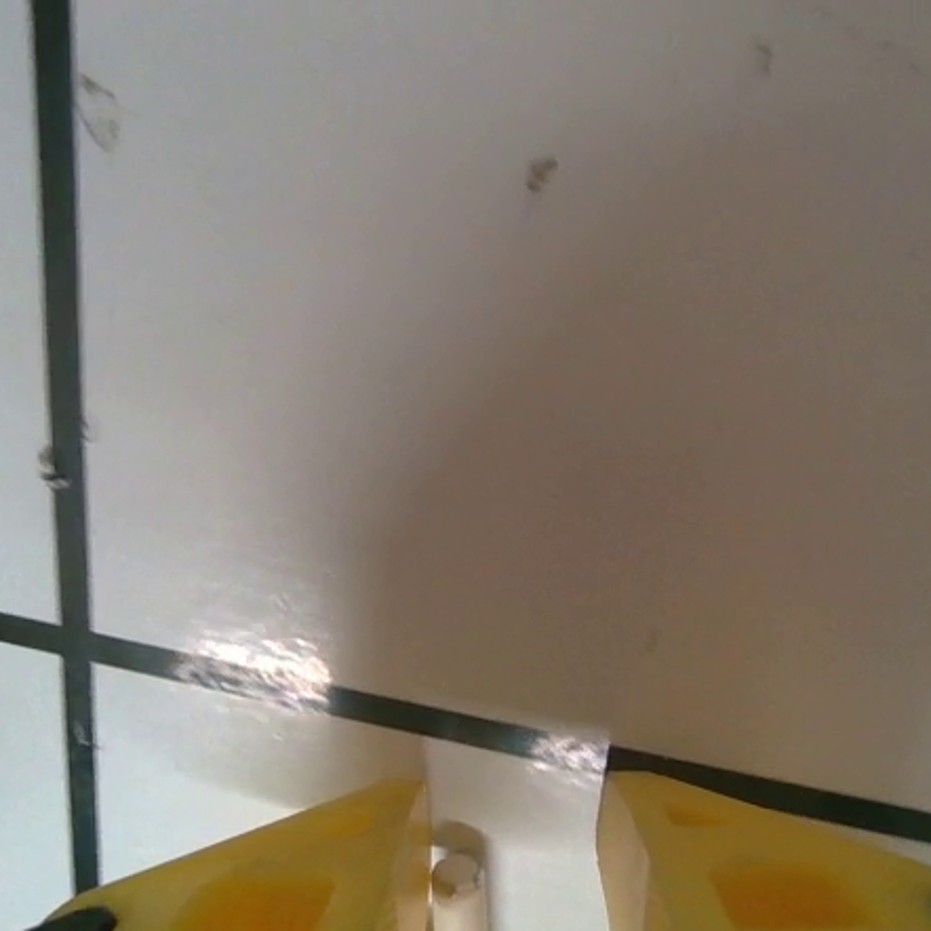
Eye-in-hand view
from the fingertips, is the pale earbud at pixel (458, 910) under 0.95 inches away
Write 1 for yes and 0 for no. 1
